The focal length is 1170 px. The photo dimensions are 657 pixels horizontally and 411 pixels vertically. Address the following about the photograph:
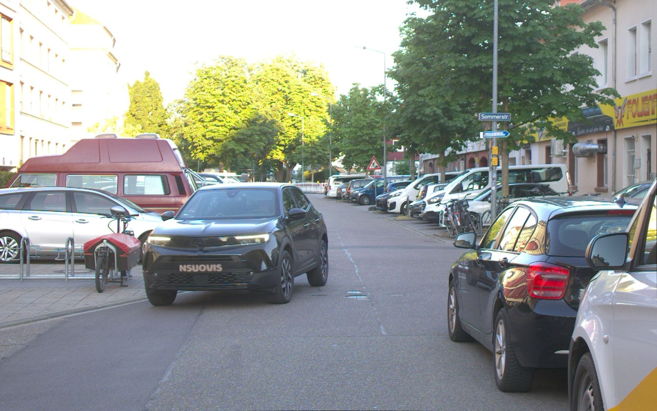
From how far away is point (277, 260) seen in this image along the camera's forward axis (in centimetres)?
1431

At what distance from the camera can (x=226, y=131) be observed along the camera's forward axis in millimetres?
79256

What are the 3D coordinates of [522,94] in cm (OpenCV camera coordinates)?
(544, -294, 3261)

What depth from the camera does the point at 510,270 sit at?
28.0 ft

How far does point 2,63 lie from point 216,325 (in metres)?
50.0

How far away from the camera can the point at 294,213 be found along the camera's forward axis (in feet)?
51.0

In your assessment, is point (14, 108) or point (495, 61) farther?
point (14, 108)

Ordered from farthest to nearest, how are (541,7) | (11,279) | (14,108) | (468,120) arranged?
(14,108) → (468,120) → (541,7) → (11,279)

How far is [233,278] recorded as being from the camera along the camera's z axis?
46.6ft

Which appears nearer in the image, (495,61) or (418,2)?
(495,61)

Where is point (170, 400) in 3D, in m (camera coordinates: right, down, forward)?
(-1.11, 1.41, 8.37)

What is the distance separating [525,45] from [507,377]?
24.6 m

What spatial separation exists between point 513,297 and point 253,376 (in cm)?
240

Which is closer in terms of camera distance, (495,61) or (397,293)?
(397,293)

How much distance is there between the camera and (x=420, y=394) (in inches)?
339

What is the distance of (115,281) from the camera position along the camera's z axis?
1658 centimetres

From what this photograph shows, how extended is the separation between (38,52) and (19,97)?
5.94m

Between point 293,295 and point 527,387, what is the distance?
6.60 metres

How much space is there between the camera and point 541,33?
31325mm

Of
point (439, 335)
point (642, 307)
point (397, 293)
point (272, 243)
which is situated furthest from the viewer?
point (397, 293)

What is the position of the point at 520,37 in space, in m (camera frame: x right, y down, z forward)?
(5.38, -4.49, 32.49)

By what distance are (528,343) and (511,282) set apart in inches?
17.1

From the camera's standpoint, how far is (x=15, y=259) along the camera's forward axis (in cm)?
2193
